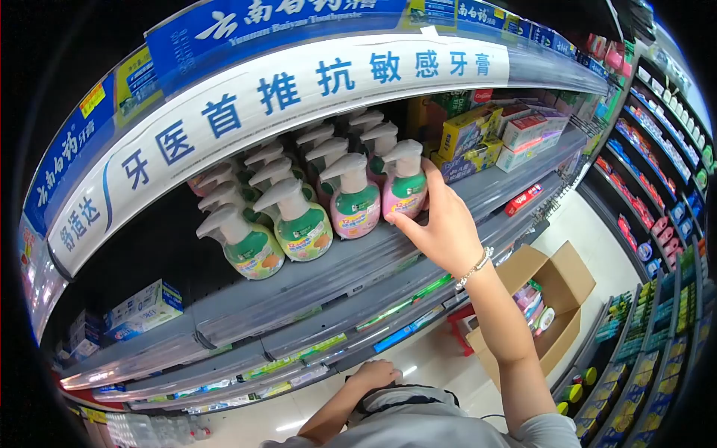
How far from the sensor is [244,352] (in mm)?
411

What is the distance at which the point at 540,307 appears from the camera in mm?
890

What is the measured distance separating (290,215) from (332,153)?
8.3 centimetres

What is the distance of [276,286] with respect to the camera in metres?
0.261

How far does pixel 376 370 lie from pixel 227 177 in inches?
18.86

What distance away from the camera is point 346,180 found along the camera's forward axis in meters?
0.224

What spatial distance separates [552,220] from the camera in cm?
172.5

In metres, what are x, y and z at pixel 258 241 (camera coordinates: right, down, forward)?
(-0.117, 0.016, 0.218)

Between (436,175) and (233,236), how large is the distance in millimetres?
228

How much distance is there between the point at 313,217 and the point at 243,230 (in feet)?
0.243

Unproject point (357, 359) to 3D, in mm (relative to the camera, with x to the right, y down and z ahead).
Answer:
(-86, 775, 1177)

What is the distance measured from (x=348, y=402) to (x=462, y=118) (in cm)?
54.6

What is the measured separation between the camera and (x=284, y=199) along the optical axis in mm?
193

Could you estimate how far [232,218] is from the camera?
183 mm

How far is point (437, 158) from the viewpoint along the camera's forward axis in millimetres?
311

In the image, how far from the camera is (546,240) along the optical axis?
164.0 centimetres

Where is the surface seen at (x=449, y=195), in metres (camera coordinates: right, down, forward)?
(0.094, -0.037, 0.265)
